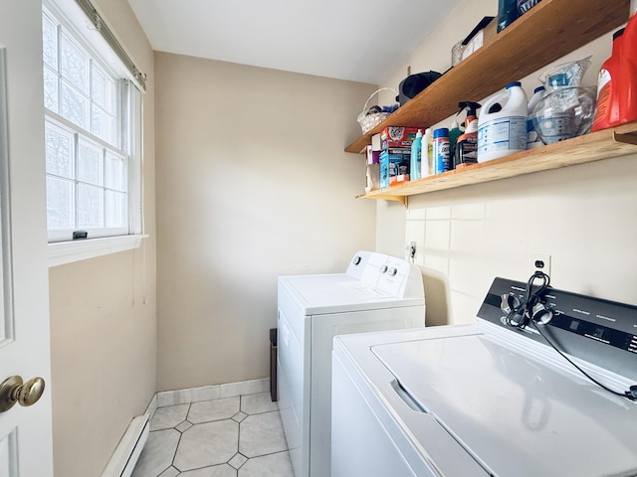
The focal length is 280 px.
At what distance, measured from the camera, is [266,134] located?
2.08 m

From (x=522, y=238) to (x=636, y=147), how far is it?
1.48 ft

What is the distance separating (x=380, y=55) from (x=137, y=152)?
65.6 inches

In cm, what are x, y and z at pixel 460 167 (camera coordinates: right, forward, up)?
(51, 101, 26)

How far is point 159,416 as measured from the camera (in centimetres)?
191

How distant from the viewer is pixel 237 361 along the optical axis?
2121 mm

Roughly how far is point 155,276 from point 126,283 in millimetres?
457

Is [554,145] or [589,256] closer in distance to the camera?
[554,145]

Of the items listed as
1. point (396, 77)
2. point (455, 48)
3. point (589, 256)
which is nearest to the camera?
point (589, 256)

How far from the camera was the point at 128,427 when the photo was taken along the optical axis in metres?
1.51

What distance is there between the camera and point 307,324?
4.19 ft

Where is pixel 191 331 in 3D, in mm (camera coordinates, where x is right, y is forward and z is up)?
(-924, 2031, -678)

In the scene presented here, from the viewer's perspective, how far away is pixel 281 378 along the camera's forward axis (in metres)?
1.79

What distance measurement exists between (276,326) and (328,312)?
3.27 ft

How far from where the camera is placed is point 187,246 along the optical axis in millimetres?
1989

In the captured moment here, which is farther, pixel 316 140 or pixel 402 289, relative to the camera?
pixel 316 140

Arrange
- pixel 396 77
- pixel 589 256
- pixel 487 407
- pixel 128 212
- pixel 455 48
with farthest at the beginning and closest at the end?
pixel 396 77
pixel 128 212
pixel 455 48
pixel 589 256
pixel 487 407

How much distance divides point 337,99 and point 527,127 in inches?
64.4

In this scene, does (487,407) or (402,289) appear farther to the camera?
(402,289)

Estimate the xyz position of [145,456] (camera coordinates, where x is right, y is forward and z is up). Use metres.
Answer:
(-0.99, 1.60, -1.25)

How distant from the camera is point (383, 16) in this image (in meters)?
1.53

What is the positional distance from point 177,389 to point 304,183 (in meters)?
1.79

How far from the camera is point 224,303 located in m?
2.07
